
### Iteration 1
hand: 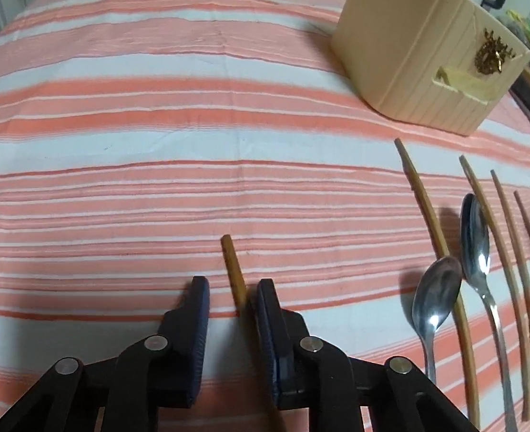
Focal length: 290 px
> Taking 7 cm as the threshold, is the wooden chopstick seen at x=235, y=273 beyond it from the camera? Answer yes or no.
yes
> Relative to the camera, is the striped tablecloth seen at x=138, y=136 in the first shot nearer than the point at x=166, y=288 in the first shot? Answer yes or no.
no
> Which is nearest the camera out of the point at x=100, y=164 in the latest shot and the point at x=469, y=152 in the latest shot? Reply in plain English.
The point at x=100, y=164 in the latest shot is nearer.

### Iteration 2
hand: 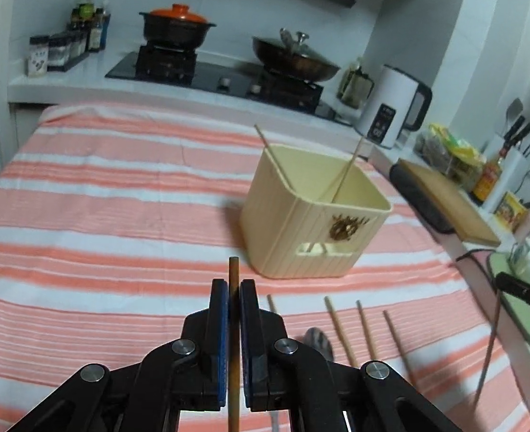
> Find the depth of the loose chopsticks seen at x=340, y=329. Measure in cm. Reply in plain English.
Looks like 33.3 cm.
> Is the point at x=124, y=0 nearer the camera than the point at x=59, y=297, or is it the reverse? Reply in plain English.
The point at x=59, y=297 is in front.
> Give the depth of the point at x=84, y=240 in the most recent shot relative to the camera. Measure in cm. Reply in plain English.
Close to 30.3 cm.
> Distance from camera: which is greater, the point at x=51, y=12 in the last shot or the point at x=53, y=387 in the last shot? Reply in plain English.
I think the point at x=51, y=12 in the last shot.

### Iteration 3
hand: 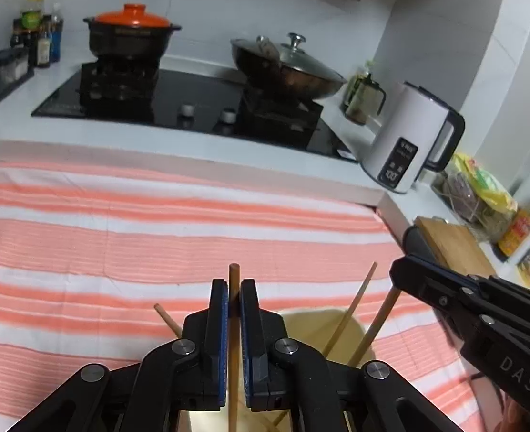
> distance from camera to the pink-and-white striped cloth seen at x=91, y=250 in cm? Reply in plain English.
It's about 33.5 cm away.
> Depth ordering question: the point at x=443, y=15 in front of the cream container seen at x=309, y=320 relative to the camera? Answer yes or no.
no
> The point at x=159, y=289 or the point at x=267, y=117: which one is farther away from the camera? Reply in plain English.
It would be the point at x=267, y=117.
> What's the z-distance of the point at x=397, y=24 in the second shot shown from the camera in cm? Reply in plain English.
Around 97.3 cm.
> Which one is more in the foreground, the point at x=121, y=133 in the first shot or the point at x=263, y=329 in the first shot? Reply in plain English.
The point at x=263, y=329 in the first shot is closest.
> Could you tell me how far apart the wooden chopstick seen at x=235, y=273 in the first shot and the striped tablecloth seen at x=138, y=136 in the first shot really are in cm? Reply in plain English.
About 9.6 cm.
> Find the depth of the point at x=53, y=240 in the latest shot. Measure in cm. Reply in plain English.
Roughly 32.2 cm from the viewpoint.
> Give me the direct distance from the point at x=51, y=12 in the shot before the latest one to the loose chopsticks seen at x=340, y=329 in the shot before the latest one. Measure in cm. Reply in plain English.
104.7 cm or so.
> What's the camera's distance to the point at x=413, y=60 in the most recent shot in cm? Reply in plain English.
I'd say 80.5 cm.
